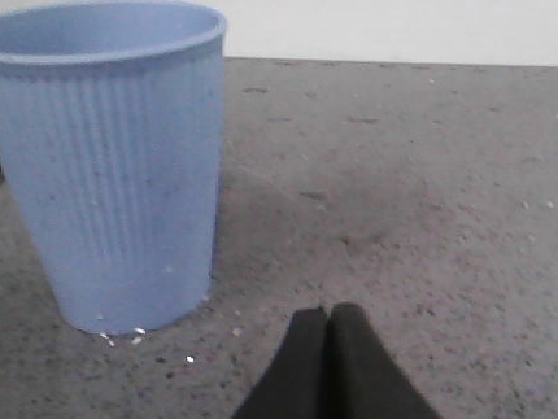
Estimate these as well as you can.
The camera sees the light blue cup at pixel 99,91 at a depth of 18.1 cm.
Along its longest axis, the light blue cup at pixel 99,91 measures 12.3 cm.
